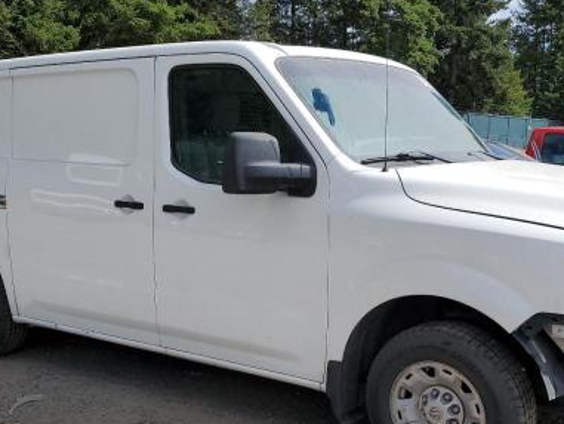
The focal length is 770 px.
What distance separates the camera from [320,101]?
422 cm

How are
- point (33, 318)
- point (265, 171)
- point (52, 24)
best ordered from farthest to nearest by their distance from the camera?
point (52, 24) > point (33, 318) > point (265, 171)

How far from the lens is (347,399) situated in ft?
13.0

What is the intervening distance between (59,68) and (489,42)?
46.5 metres

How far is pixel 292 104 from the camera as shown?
4.12m

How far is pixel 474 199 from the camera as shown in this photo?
365 centimetres

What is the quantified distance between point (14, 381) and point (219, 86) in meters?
2.68

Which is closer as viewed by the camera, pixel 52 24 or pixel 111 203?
pixel 111 203

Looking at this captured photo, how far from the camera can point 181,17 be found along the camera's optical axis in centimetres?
3269

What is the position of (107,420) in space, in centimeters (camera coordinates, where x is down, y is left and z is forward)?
(129, 108, 475)

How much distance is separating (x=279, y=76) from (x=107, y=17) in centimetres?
3044

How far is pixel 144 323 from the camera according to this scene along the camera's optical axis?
486cm

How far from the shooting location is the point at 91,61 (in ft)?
16.7

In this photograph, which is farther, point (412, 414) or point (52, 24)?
point (52, 24)

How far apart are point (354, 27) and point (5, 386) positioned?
3503cm

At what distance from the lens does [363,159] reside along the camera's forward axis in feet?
13.3

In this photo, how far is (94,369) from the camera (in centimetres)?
579

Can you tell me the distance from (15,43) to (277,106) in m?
31.6

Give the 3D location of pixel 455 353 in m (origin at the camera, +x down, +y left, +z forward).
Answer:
(0.66, -0.81, 3.53)

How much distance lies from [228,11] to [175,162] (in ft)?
101

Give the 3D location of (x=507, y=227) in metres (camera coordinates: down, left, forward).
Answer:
(0.07, -1.01, 3.43)

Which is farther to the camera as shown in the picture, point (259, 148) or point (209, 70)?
point (209, 70)

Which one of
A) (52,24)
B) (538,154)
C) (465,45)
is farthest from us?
(465,45)
